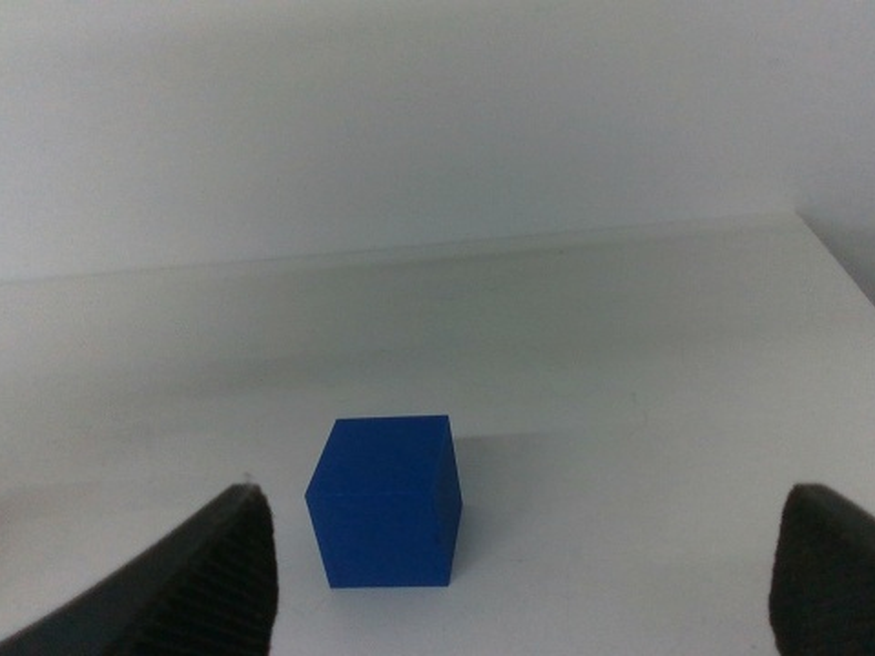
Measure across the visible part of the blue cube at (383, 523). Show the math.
Actual span ~ 6.8 cm
Endpoints: (380, 418), (386, 588)
Span in the image = sqrt((386 - 380)**2 + (588 - 418)**2) = 170 px
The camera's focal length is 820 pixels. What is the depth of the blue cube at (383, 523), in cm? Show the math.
Distance from the camera = focal length * actual span / span in the image = 820 * 6.8 / 170 = 32.8 cm
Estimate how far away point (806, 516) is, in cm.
10.6
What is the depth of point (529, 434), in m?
0.417
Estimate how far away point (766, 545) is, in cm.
33.4
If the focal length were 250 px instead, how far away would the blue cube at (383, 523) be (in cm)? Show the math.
Distance from the camera = focal length * actual span / span in the image = 250 * 6.8 / 170 = 10.0 cm
